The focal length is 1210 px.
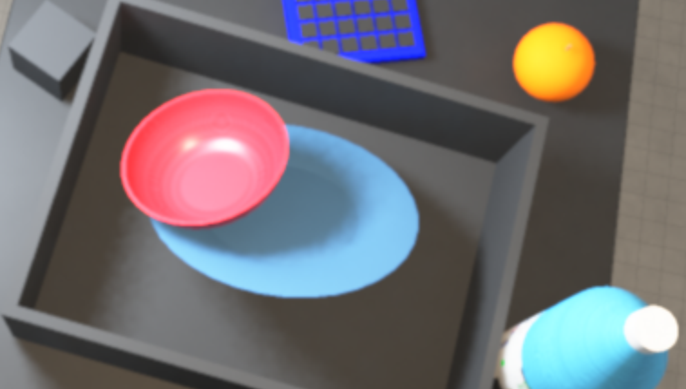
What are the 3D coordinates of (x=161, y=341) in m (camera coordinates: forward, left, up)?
(1.087, 0.163, -0.133)

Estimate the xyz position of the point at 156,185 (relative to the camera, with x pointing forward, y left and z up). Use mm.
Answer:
(1029, 159, 8)

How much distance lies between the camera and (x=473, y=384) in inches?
40.49

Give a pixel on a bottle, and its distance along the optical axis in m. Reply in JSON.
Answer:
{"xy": [580, 359], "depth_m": 0.891}

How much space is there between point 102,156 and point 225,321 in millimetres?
193

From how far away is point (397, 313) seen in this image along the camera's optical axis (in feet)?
3.716

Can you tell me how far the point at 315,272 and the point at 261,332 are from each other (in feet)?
0.469

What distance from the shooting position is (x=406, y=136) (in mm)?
1181

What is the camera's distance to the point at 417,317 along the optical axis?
1.135 metres

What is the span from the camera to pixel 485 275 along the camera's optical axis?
109.7 cm

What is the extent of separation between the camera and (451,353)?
1132mm

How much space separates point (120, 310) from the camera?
1088mm

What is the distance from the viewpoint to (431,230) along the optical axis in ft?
3.807

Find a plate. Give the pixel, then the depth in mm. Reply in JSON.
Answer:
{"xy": [310, 225], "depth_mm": 1043}
